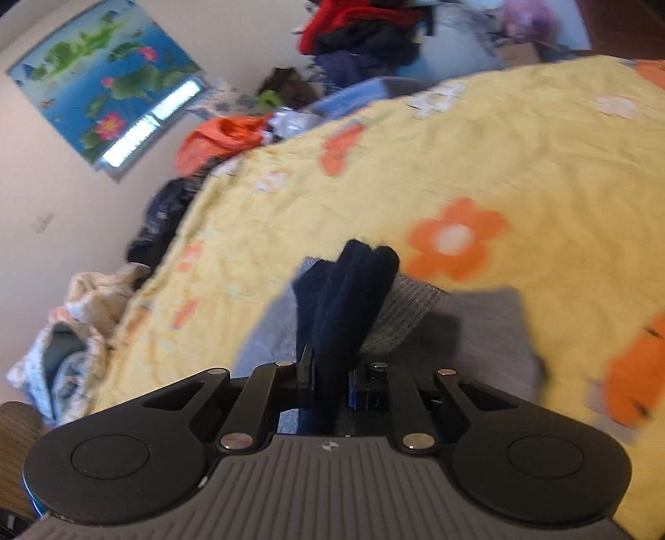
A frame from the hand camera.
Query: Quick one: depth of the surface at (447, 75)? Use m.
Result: About 1.189 meters from the camera.
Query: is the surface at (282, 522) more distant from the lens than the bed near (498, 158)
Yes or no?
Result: No.
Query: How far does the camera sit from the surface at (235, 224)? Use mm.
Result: I'd estimate 579 millimeters.
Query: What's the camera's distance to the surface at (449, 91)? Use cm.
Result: Approximately 41.5 centimeters.
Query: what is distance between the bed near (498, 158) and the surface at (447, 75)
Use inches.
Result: Looks like 51.6 inches.
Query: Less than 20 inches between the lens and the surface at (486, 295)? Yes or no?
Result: Yes.
